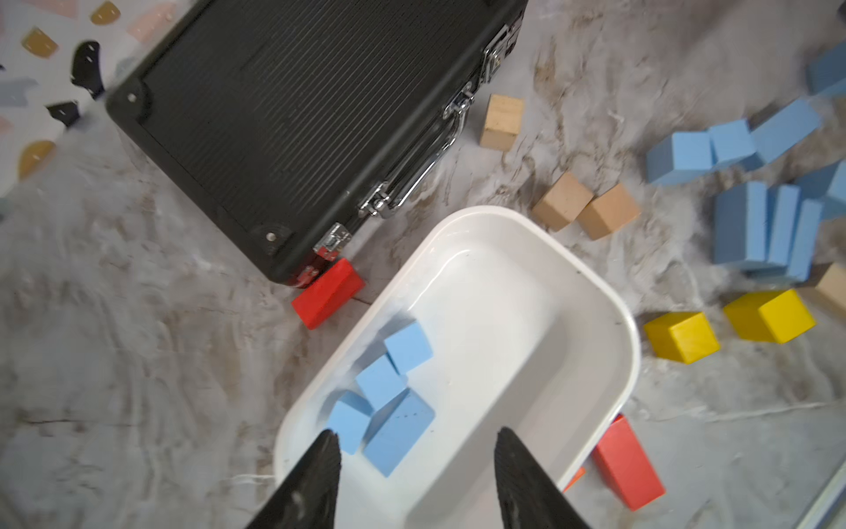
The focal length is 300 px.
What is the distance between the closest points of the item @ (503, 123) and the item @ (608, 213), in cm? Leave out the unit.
8
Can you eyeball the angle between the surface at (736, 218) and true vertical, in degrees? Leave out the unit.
7
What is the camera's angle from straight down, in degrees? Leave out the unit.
8
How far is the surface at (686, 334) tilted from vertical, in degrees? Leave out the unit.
88
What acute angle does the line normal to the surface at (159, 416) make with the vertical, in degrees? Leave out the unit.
0
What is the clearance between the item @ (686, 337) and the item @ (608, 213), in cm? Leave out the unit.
7
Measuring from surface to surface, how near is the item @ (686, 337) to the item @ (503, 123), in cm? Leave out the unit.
18
